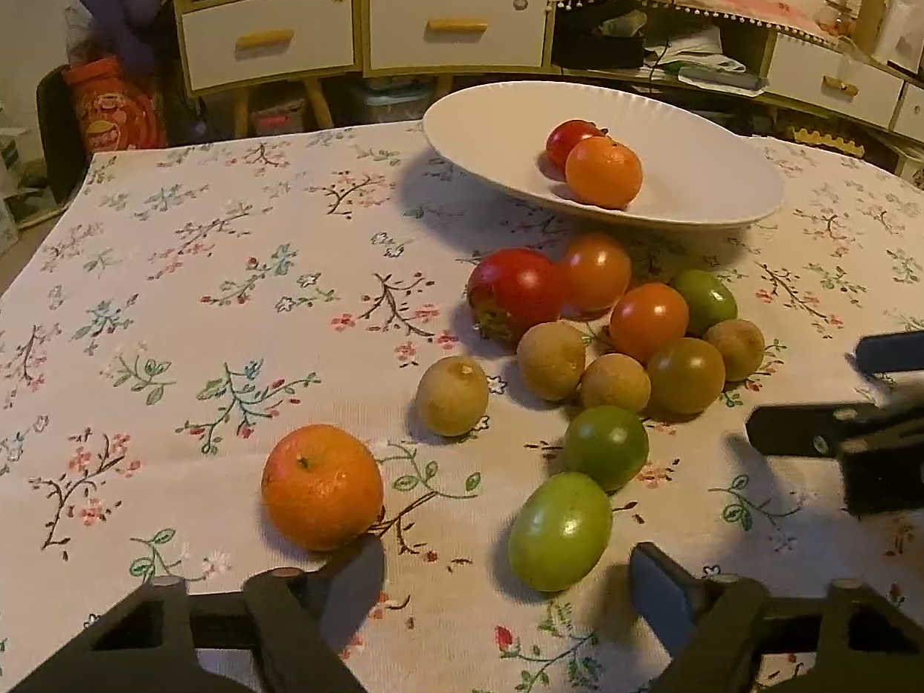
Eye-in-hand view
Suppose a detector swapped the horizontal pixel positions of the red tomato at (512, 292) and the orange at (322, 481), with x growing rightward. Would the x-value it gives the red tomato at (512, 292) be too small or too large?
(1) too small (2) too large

1

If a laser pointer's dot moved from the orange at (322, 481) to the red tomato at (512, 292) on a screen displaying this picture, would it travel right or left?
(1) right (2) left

1

